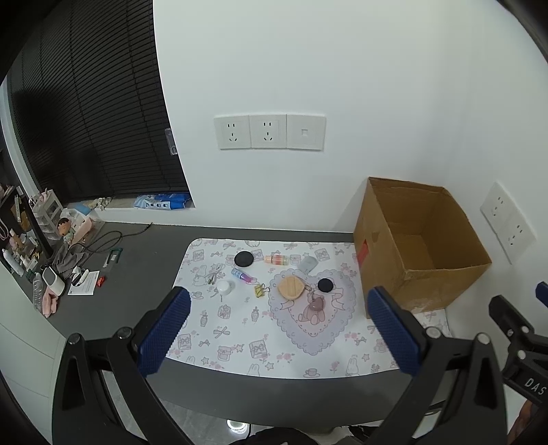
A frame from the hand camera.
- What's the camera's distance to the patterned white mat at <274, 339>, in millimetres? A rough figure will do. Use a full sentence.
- The patterned white mat at <274, 339> is at a depth of 433 millimetres.
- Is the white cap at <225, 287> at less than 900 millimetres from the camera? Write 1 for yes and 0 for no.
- 1
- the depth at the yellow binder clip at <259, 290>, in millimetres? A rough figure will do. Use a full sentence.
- The yellow binder clip at <259, 290> sits 521 millimetres from the camera.
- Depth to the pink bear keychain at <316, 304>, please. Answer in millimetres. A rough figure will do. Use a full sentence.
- The depth at the pink bear keychain at <316, 304> is 492 millimetres.
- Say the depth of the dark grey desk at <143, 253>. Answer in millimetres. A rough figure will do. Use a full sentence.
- The dark grey desk at <143, 253> has a depth from the camera of 610 millimetres.
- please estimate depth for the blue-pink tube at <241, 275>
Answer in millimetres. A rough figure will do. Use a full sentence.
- The estimated depth of the blue-pink tube at <241, 275> from the camera is 540 millimetres.
